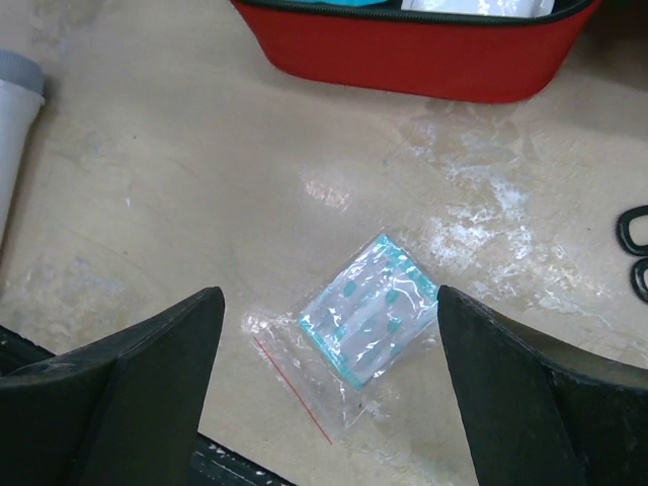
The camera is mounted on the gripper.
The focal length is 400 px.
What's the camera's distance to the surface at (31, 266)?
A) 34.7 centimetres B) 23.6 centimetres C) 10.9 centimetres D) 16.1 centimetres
A) 34.7 centimetres
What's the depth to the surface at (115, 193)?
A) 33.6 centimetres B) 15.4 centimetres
A) 33.6 centimetres
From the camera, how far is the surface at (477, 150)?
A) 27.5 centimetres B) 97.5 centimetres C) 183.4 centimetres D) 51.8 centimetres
A) 27.5 centimetres
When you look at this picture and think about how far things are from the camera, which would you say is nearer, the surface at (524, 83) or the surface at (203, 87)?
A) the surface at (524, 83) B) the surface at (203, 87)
A) the surface at (524, 83)
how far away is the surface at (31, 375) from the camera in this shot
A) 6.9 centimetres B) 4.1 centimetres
A) 6.9 centimetres
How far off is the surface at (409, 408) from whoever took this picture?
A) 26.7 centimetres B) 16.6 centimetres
A) 26.7 centimetres
